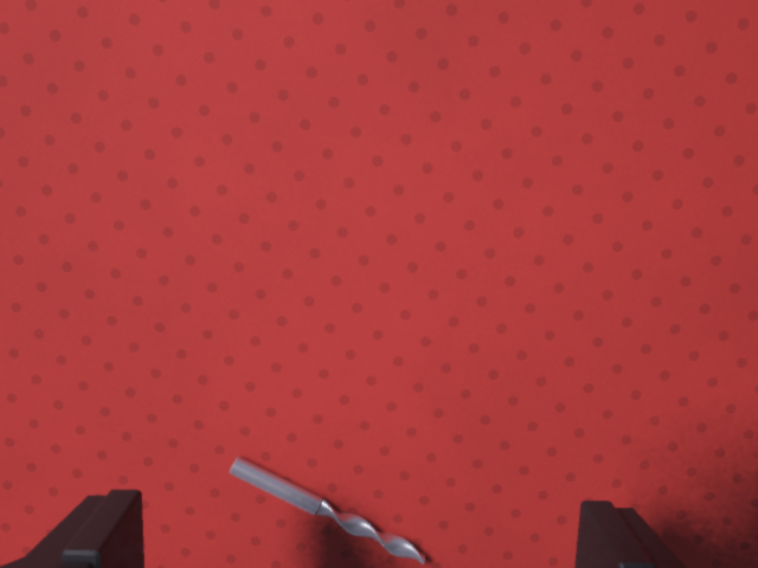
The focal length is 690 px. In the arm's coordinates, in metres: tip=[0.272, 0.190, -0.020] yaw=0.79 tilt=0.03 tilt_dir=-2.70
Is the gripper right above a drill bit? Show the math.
Drill bit: at (320, 508)
Where the gripper would land: (370, 429)
Gap right in the picture: about -0.013 m
Gap up in the picture: about -0.021 m
Picture right, in the arm's axes = (cos(yaw), sin(yaw)) = (cos(0.79), sin(0.79)) = (0.704, 0.710)
Picture up, in the arm's axes = (-sin(yaw), cos(yaw)) = (-0.710, 0.704)
Move = gap right * picture right + gap up * picture up = -0.013 * (0.704, 0.710) + (-0.021) * (-0.710, 0.704) = (0.006, -0.024) m
New position = tip + move = (0.272, 0.190) + (0.006, -0.024) = (0.278, 0.166) m
Length of the move = sqrt(0.006^2 + (-0.024)^2) = 0.025 m
Lined up (within 0.02 m)? 0.025 >= 0.02, so no
